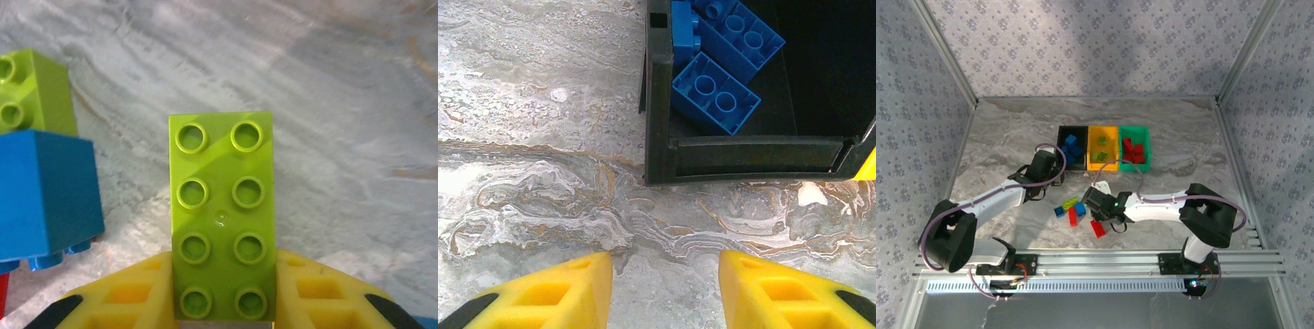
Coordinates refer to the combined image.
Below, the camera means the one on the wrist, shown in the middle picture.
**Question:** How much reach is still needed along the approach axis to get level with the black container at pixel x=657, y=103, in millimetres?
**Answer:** 42 millimetres

